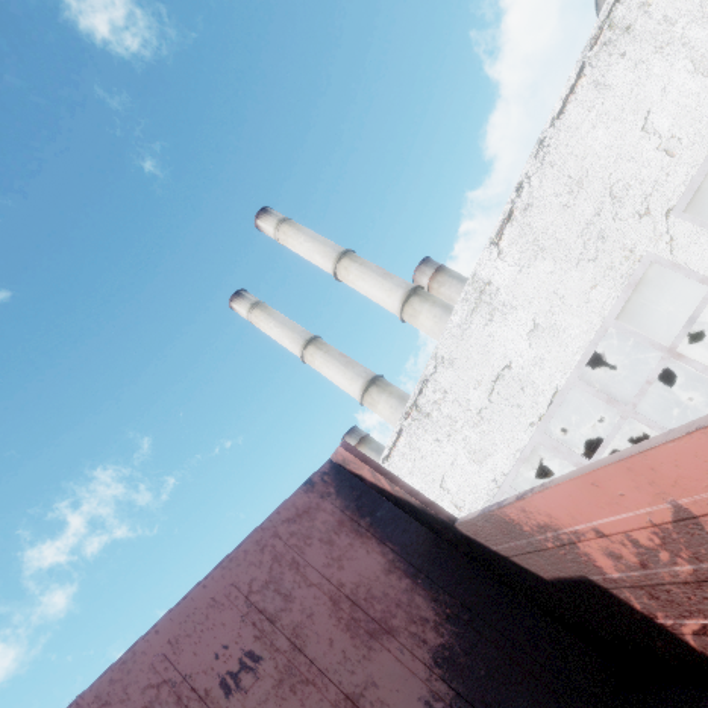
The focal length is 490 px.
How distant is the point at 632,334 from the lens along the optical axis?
864 centimetres

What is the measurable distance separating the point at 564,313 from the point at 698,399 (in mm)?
17428

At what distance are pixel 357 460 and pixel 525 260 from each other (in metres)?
7.45

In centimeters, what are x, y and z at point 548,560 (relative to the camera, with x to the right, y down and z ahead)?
(110, 117, 256)

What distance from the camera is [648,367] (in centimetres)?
2387

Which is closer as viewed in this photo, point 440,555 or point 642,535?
point 642,535

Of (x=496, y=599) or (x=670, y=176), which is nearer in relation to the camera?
(x=496, y=599)

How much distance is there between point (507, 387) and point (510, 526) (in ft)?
25.3

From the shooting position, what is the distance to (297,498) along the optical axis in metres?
3.72

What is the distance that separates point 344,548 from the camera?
134 inches

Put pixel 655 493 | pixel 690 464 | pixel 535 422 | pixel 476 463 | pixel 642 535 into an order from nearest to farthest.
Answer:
pixel 690 464 < pixel 655 493 < pixel 642 535 < pixel 535 422 < pixel 476 463

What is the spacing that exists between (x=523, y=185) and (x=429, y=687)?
9.15m

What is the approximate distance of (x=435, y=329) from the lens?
31.3 metres

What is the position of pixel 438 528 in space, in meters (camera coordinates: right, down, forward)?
(0.61, 1.24, 3.30)

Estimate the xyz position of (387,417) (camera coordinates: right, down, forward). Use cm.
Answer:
(247, 459, 3375)

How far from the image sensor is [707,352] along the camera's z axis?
14.4 meters

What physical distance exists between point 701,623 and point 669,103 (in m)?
9.09

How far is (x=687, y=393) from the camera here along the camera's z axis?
22922mm

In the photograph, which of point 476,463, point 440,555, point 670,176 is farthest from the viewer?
point 476,463

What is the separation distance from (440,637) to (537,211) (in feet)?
28.1

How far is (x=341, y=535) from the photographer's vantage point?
11.4 ft

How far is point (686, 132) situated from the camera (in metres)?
8.08

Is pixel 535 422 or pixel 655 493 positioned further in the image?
pixel 535 422
